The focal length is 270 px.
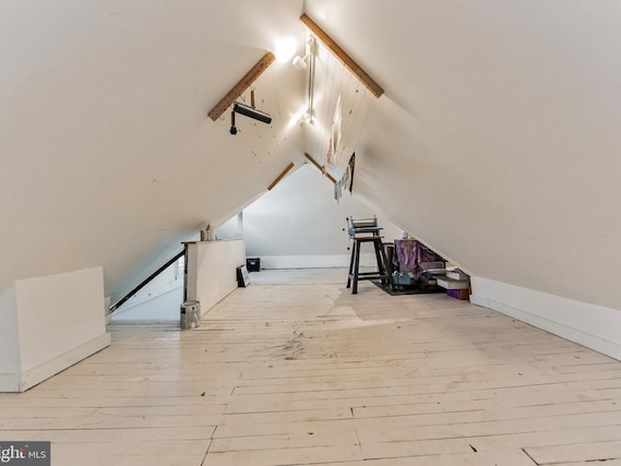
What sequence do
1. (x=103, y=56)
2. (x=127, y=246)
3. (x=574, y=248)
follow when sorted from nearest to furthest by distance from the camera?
1. (x=103, y=56)
2. (x=574, y=248)
3. (x=127, y=246)

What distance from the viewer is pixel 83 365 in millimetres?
2032

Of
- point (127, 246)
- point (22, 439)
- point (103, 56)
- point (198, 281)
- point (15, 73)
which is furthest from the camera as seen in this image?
point (198, 281)

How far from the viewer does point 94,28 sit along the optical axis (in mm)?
942

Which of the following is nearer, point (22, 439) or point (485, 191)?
point (22, 439)

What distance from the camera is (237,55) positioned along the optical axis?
5.63ft

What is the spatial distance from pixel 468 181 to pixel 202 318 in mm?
2928

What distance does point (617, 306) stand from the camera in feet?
5.67

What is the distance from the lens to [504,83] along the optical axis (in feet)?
3.43

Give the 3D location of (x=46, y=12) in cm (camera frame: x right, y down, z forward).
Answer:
(-76, -64, 81)

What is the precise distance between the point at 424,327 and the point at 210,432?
6.53 ft

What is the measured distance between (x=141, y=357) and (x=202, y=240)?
5.61 ft

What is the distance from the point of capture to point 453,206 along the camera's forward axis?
7.43 ft

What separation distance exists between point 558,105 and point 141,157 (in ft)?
6.85

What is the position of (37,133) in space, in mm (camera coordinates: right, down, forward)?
(-1037, -380, 1073)

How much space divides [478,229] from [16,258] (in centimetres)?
317

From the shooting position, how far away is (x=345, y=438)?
116 cm

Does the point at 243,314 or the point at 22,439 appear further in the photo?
the point at 243,314

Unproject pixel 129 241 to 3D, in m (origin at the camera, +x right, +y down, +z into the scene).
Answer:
(-1.61, 0.08, 2.47)

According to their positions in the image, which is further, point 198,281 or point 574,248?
point 198,281

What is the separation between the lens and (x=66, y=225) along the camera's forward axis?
1.64m

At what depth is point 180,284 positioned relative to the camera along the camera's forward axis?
5.17 metres

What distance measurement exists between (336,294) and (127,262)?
2.68m
